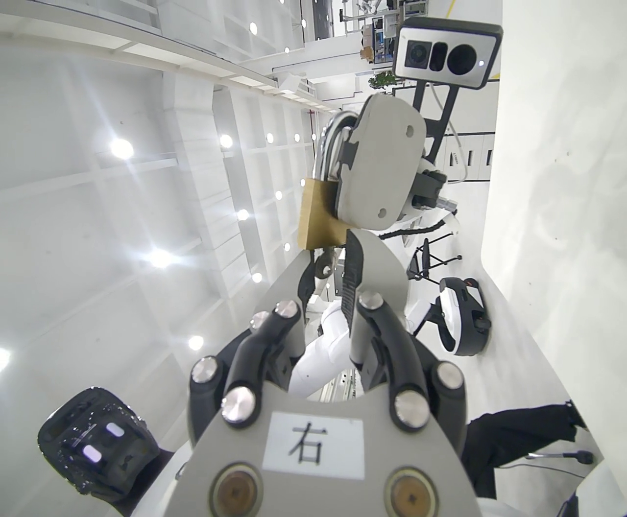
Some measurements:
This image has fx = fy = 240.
So how far away from us is the spot at pixel <186, 282> in this picture? (Unit: cm) Tell me briefly.
Answer: The depth is 340 cm.
How far away does the spot at pixel <347, 43> sit from the point where this was shot? (Unit: cm) Tell me briefly.
Answer: The depth is 435 cm.
distance from camera to the spot at pixel <97, 218>? (Unit: cm) Tell me briefly.
Answer: It's 230 cm away.
Quick one: depth of the spot at pixel <247, 14>? (Unit: cm) Tell me briefly.
Answer: Around 397 cm.
